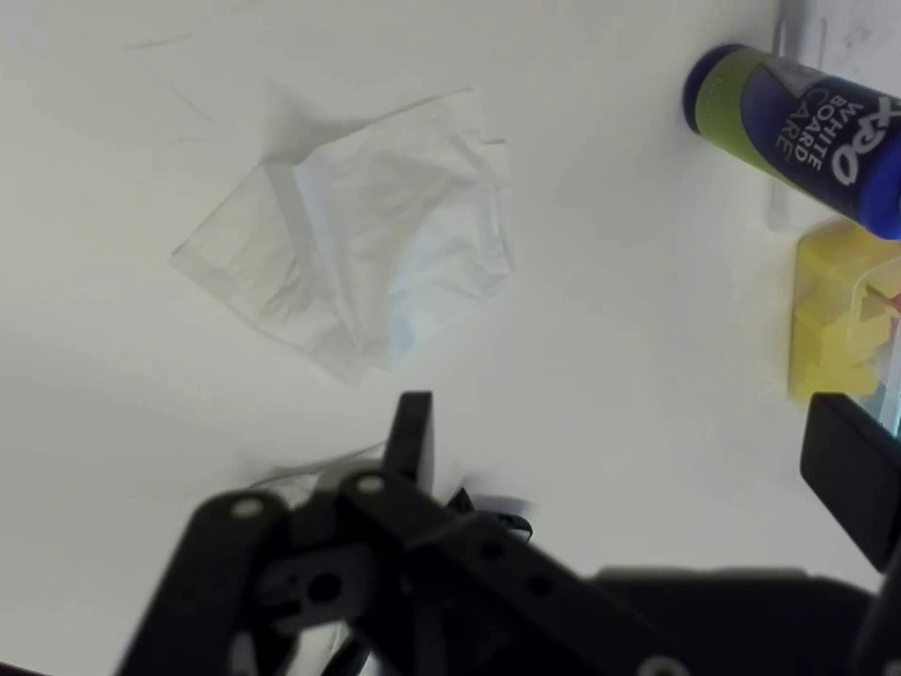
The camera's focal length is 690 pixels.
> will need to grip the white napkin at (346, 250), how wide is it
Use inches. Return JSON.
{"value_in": 6.2}
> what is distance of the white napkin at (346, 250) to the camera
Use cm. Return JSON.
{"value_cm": 35.9}
